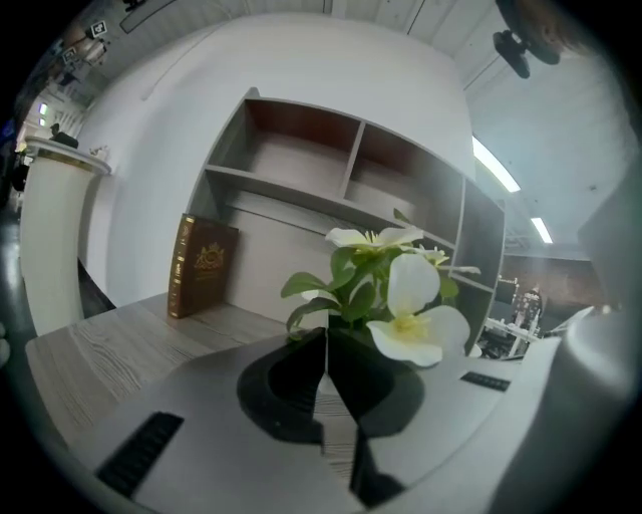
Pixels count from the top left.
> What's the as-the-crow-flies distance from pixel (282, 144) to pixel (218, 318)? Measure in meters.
0.511
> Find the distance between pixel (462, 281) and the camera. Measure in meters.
0.309
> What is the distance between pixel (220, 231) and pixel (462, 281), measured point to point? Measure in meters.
0.615
